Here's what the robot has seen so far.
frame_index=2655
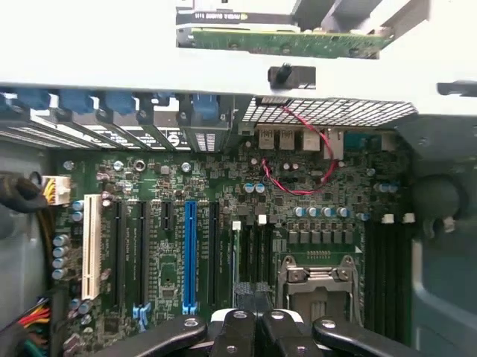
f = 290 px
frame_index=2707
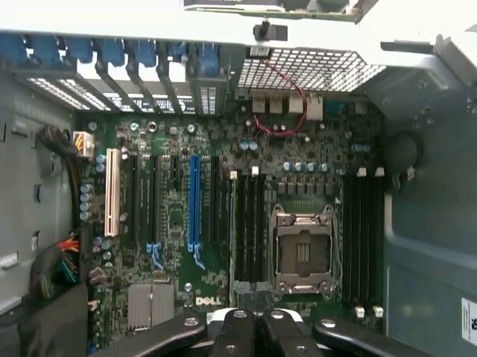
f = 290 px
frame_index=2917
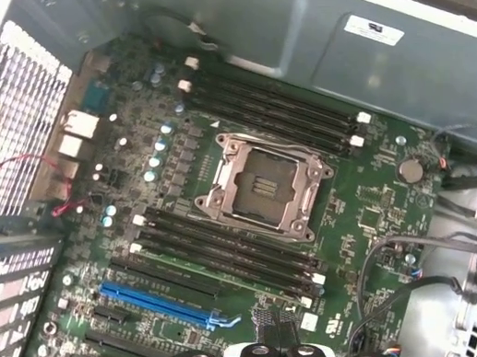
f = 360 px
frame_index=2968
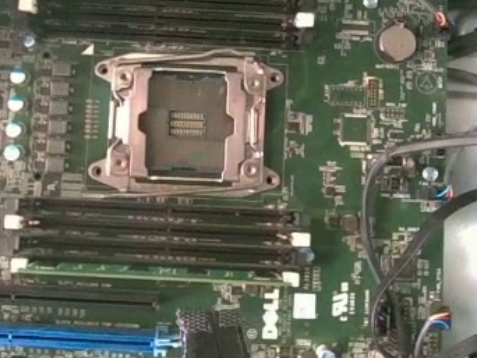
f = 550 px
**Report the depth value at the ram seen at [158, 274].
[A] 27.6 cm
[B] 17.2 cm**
A

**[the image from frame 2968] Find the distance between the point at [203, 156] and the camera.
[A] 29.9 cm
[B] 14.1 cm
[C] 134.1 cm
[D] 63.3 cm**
A

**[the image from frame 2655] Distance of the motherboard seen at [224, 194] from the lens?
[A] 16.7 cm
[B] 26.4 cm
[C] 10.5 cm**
B

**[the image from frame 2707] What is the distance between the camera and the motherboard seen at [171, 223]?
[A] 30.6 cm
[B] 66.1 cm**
A

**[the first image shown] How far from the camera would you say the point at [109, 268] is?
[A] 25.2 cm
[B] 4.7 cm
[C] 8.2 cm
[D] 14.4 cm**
A

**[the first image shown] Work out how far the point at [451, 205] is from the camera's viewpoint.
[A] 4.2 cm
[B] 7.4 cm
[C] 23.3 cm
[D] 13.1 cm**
C

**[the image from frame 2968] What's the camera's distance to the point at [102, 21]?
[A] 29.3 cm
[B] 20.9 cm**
A

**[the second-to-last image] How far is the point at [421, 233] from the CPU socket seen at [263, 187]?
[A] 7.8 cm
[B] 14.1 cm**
B

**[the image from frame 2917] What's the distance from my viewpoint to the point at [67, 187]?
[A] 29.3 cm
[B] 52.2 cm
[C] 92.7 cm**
A

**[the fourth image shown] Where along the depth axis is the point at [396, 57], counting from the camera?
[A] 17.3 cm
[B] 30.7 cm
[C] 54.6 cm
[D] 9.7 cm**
B

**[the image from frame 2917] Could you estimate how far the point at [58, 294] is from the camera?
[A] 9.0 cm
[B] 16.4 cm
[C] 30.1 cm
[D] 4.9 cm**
C

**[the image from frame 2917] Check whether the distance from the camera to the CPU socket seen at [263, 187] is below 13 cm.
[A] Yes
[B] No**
B

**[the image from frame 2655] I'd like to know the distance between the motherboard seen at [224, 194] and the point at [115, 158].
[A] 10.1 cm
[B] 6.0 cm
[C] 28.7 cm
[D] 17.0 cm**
A

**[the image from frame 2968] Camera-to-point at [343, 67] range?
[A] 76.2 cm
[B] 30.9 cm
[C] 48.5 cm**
B

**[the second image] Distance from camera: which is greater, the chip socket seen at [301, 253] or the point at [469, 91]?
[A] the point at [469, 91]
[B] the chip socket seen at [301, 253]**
B

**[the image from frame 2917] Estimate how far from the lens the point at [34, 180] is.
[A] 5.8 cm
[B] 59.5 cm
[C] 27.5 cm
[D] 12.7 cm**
C

